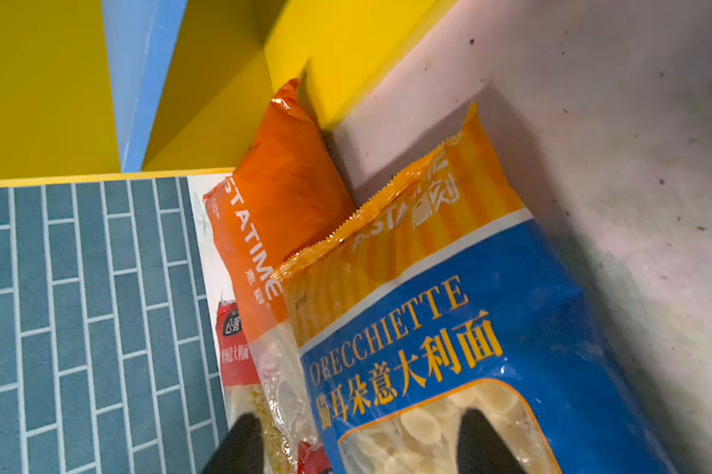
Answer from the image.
the bag near x=441, y=317 lateral offset from the gripper axis (centimeters): 3.8 to the right
fingertip approach distance the bag near x=441, y=317 (centimeters): 7.1
